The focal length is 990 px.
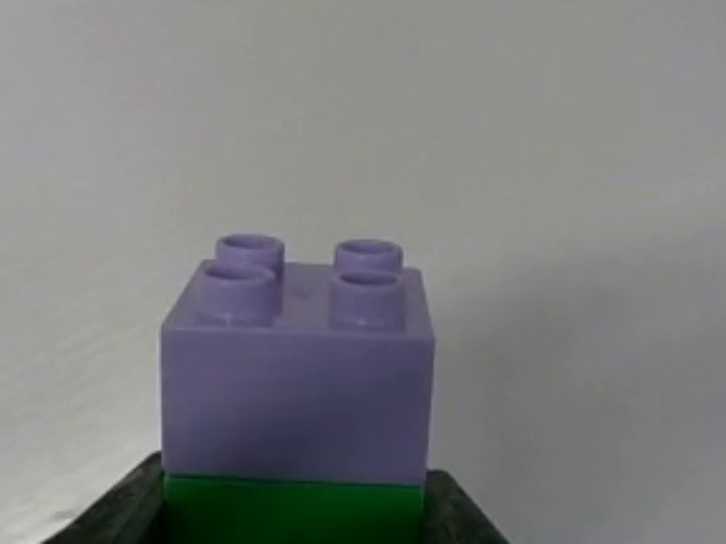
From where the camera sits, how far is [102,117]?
296 mm

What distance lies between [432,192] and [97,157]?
0.099 meters

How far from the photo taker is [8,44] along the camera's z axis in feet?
0.982

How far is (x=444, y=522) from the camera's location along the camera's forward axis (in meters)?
0.114

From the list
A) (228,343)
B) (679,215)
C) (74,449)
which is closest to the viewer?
(228,343)

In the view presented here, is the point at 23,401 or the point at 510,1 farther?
the point at 510,1

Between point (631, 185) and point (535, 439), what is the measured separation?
81 mm

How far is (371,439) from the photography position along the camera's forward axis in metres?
0.118

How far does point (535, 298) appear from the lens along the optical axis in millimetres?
290

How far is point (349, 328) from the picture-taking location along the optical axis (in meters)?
0.117

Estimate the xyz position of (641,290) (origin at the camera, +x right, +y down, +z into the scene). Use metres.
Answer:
(0.081, 0.006, 0.292)

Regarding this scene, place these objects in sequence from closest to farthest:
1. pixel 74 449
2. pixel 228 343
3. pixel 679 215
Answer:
pixel 228 343 → pixel 74 449 → pixel 679 215

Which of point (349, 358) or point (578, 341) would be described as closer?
point (349, 358)

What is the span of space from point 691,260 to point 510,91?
7.3 cm

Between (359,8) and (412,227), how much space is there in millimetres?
69

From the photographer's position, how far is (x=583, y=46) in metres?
0.307

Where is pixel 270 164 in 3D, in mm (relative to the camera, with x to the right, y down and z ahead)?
(-27, -31, 295)

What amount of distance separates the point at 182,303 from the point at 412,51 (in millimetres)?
197

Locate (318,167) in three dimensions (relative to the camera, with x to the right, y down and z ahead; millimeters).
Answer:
(-13, -30, 295)

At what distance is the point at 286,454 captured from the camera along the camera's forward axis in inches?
4.64

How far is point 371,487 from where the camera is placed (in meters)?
0.119

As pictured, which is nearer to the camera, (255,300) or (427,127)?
(255,300)

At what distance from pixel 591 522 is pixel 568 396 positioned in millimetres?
36
